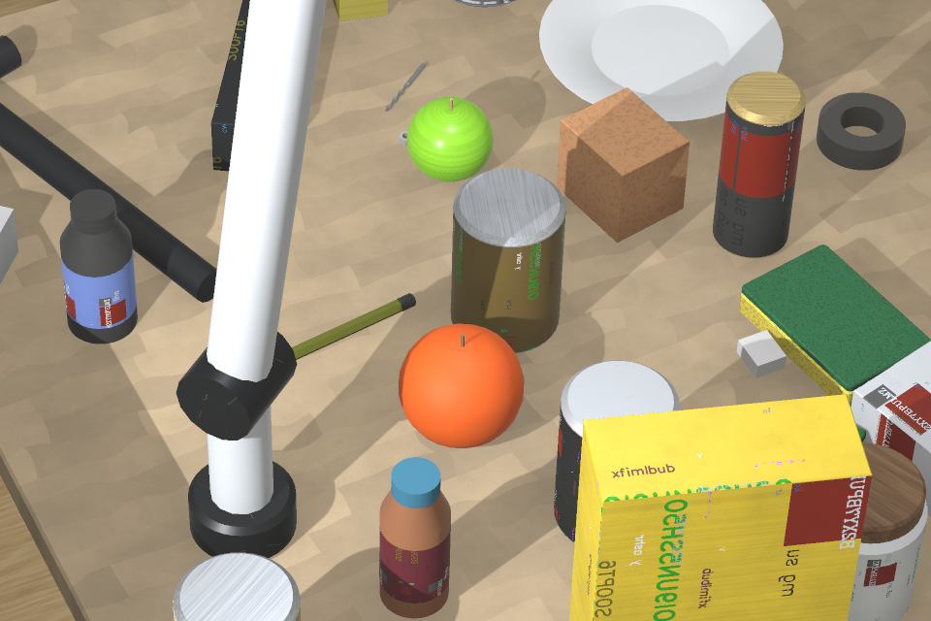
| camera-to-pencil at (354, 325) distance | 2.1 metres |
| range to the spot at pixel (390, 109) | 2.3 metres |
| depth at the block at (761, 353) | 2.1 metres |
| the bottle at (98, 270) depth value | 2.1 metres |
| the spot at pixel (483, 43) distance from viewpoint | 2.4 metres |
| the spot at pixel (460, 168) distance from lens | 2.2 metres |
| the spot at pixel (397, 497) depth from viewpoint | 1.9 metres |
